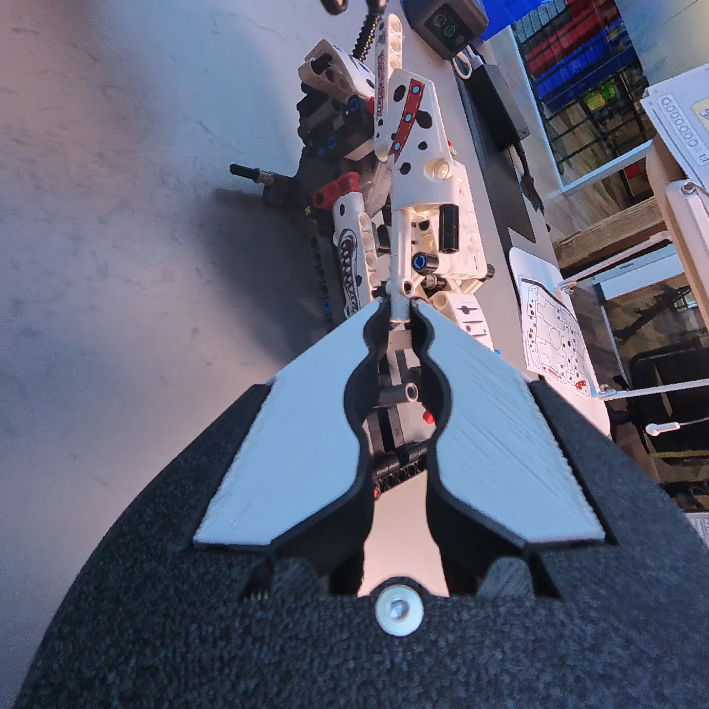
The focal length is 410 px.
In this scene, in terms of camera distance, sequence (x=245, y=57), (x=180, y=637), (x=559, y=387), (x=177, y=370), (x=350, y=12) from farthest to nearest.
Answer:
(x=559, y=387)
(x=350, y=12)
(x=245, y=57)
(x=177, y=370)
(x=180, y=637)

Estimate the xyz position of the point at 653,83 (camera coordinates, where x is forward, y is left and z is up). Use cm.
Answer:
(325.4, -261.6, 237.1)

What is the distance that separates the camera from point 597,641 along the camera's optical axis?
47 mm

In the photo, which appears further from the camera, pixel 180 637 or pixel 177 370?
pixel 177 370

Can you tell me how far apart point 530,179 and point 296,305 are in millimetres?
490

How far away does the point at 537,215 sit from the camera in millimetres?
547

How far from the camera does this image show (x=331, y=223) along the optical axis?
0.610ft

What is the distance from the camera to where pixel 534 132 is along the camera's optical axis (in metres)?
3.587

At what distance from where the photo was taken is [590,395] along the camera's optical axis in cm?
44.1

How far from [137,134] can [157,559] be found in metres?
0.178

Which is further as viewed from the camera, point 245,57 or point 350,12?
point 350,12

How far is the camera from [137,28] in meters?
0.197

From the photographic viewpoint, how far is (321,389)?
3.76 inches

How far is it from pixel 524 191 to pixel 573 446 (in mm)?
552

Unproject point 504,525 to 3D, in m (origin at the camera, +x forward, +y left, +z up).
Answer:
(0.064, -0.024, -0.027)

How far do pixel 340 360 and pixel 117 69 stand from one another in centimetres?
17.4

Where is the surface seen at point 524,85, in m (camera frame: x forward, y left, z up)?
(3.909, -1.725, 2.717)

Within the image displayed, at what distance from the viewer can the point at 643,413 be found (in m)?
1.902

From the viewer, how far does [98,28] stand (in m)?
0.184

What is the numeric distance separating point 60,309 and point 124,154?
7.1 cm

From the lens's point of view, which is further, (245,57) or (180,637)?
(245,57)

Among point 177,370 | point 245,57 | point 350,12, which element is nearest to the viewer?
point 177,370

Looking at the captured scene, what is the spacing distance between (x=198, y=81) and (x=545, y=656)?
0.841ft
